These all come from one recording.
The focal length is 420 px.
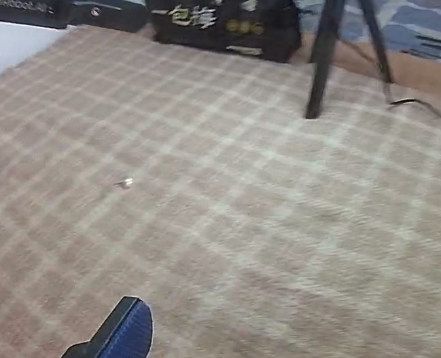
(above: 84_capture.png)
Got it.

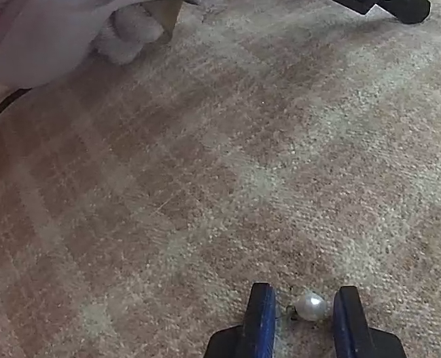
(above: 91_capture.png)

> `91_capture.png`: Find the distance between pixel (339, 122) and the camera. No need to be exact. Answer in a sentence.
In camera coordinates, pixel (339, 122) has a depth of 6 inches.
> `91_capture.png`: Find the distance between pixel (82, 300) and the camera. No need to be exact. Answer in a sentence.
In camera coordinates, pixel (82, 300) has a depth of 6 inches.
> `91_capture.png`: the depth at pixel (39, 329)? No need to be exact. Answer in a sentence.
Pixel (39, 329) has a depth from the camera of 6 inches.
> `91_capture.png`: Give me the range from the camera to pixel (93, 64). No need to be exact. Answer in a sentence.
In camera coordinates, pixel (93, 64) has a depth of 9 inches.
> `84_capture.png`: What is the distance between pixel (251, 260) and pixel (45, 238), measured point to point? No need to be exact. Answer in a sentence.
Pixel (251, 260) and pixel (45, 238) sit about 7 inches from each other.
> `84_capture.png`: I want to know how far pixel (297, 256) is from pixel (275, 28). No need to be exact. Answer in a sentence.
distance from pixel (297, 256) to pixel (275, 28) is roughly 13 inches
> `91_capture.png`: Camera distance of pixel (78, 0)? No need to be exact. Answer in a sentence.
Pixel (78, 0) lies at roughly 6 inches from the camera.
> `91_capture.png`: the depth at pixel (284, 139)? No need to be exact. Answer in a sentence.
Seen from the camera, pixel (284, 139) lies at a depth of 6 inches.
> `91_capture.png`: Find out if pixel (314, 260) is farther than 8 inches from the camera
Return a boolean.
false
